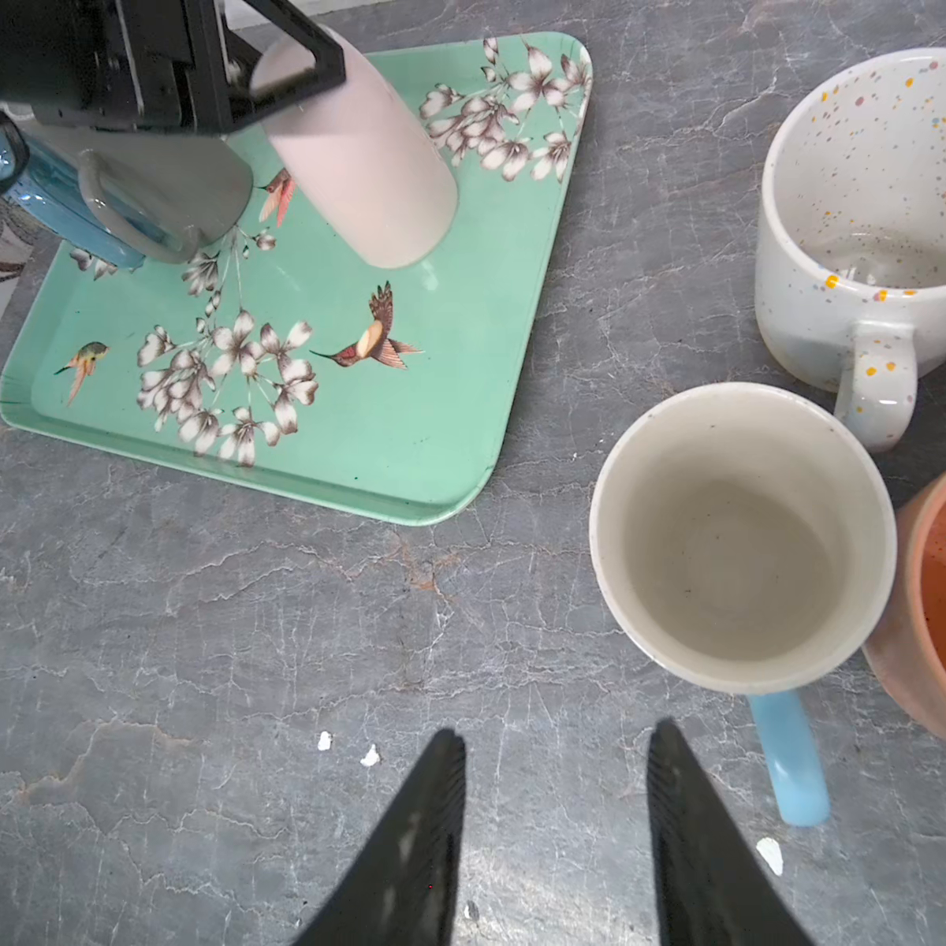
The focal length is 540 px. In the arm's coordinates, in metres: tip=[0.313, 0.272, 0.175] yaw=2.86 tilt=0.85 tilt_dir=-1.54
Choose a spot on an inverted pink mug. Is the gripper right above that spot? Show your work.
Inverted pink mug: pixel (363, 163)
Spot straight below the gripper: (668, 693)
Offset right in the picture ≈ -0.128 m
Offset up in the picture ≈ 0.246 m
Picture right, in the arm's axes = (cos(yaw), sin(yaw)) = (cos(2.86), sin(2.86)) = (-0.961, 0.278)
Picture up, in the arm's axes = (-sin(yaw), cos(yaw)) = (-0.278, -0.961)
Move = offset right · picture right + offset up · picture up = -0.128 · (-0.961, 0.278) + 0.246 · (-0.278, -0.961) = (0.055, -0.272) m
Target = tip + move = (0.313, 0.272) + (0.055, -0.272) = (0.368, 0.000) m
Length of the move = √(0.055² + (-0.272)²) = 0.278 m
Lined up (within 0.02 m)? 0.278 ≥ 0.02, so no
